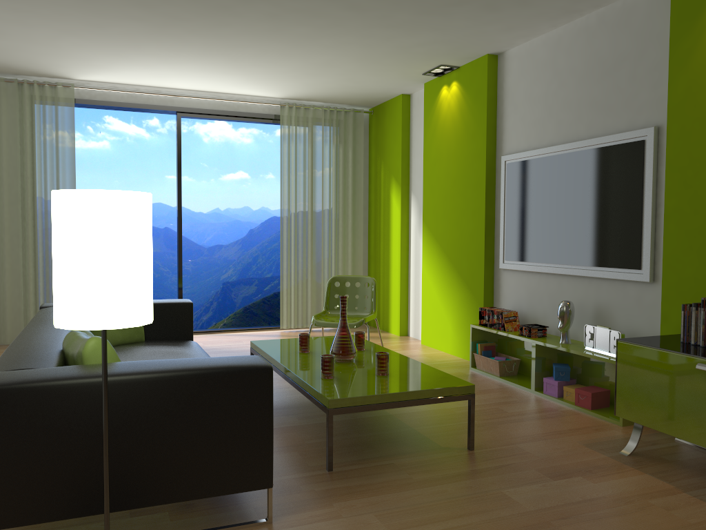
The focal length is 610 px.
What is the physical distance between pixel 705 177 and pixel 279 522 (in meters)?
2.78

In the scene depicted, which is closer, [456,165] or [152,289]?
[152,289]

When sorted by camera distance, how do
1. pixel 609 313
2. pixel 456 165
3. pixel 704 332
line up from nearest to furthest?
pixel 704 332, pixel 609 313, pixel 456 165

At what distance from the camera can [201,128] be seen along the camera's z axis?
12.7 m

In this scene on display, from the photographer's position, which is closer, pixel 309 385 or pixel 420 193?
pixel 309 385

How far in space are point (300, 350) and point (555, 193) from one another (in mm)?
2170

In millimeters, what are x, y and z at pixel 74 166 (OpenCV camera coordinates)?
(-2786, -982, 6108)

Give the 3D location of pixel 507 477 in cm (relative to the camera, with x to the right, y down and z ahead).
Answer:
(72, 98, 284)

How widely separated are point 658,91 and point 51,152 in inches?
212

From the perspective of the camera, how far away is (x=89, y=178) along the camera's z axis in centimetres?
1189

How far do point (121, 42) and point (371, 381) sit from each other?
3496 mm

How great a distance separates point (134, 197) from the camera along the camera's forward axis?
1.77 meters

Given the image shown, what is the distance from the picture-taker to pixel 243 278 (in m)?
13.0

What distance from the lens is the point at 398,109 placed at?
6.68m

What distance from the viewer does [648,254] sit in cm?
371

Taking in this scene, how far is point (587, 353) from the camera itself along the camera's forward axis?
3.86 metres

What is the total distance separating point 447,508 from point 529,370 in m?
2.48

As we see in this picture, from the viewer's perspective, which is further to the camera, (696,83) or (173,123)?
(173,123)

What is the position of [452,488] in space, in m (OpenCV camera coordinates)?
(0.44, 0.99, 2.71)

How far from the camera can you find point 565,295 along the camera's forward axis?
443 centimetres

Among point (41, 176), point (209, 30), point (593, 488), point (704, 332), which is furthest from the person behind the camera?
point (41, 176)

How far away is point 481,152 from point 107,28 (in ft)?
10.2

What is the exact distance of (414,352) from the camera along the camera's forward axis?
5.83 meters
